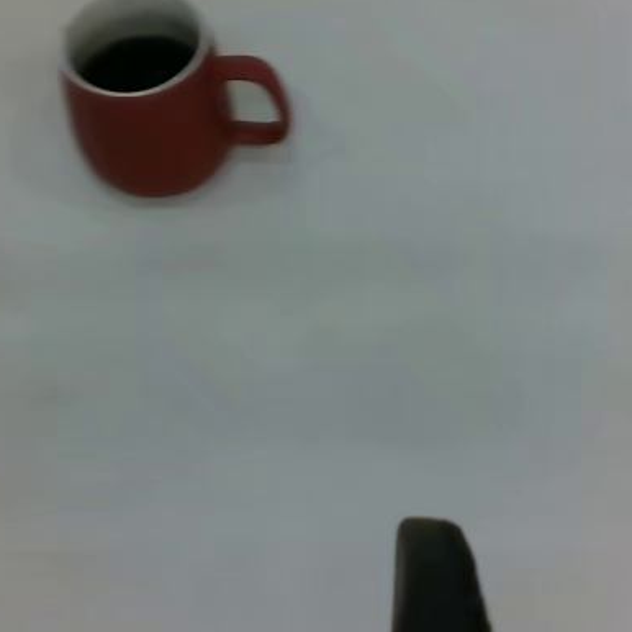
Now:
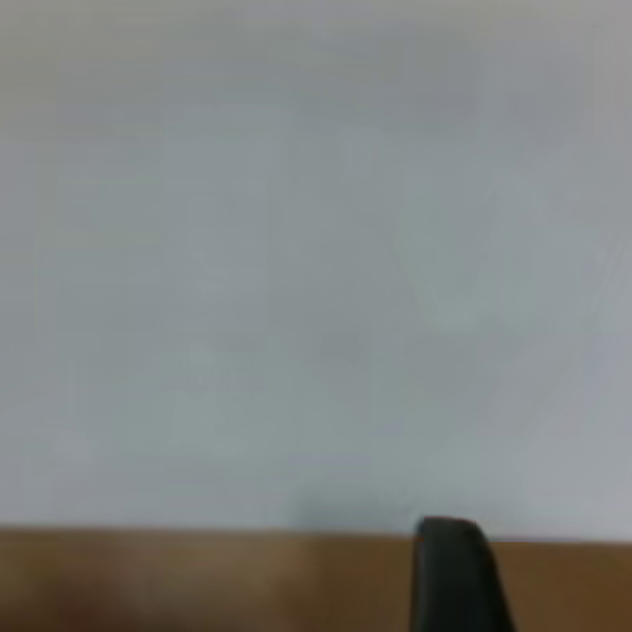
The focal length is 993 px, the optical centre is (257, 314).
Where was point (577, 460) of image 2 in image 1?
out of view
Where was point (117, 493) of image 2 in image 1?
out of view
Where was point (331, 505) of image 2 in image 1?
out of view
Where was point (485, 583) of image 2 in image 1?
on the gripper
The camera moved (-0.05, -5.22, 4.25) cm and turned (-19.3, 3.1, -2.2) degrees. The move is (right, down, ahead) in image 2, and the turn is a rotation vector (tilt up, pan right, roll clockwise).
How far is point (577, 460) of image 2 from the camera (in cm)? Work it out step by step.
Match in image 1: out of view, so can't triangulate
Estimated depth ≈ 37.4 cm
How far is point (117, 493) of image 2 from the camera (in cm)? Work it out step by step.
Match in image 1: out of view, so can't triangulate
Estimated depth ≈ 37.1 cm
